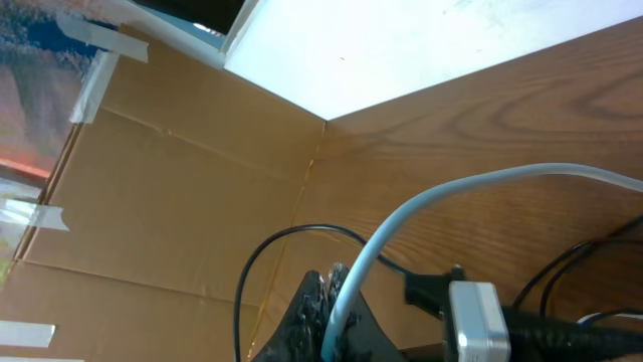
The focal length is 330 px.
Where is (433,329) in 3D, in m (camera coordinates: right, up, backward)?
(0.163, -0.213, -0.460)

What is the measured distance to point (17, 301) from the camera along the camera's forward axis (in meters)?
0.712

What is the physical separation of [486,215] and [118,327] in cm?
86.5

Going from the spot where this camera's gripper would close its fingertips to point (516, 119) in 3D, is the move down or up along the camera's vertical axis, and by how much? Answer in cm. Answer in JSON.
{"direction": "up", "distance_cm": 12.1}

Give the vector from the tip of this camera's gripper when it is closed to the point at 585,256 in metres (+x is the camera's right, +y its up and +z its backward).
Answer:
(0.281, -0.047, -0.245)

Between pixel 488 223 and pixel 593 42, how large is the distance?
0.867ft

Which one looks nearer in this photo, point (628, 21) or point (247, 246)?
point (628, 21)

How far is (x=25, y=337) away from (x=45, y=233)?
22.9 centimetres

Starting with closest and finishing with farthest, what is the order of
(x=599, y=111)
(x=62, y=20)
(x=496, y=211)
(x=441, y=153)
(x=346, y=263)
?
(x=599, y=111) → (x=496, y=211) → (x=441, y=153) → (x=346, y=263) → (x=62, y=20)

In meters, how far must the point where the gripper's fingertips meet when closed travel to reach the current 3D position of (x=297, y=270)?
0.794

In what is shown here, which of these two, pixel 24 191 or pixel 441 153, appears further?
pixel 24 191

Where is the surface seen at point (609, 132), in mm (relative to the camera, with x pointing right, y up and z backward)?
(326, 53, -361)

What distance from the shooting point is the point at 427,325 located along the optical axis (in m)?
0.472

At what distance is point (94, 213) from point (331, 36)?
26.78 inches

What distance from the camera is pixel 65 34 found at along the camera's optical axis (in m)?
0.755

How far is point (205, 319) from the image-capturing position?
0.891m

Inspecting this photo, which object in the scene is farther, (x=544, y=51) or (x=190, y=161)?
(x=190, y=161)

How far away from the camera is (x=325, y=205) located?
86.1 centimetres

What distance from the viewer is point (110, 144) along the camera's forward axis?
0.791 meters

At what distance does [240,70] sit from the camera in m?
0.883

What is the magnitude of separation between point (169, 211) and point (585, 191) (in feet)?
2.775

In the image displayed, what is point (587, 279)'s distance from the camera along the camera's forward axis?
13.06 inches

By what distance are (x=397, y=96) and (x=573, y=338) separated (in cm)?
61.1

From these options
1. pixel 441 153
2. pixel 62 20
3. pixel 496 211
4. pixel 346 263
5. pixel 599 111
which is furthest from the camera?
pixel 62 20

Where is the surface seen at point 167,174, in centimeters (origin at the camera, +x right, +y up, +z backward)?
(-39.4, 1.3, -84.8)

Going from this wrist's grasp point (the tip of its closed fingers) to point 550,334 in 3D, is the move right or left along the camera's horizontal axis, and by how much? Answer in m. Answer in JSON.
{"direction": "right", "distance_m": 0.149}

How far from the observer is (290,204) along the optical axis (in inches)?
39.39
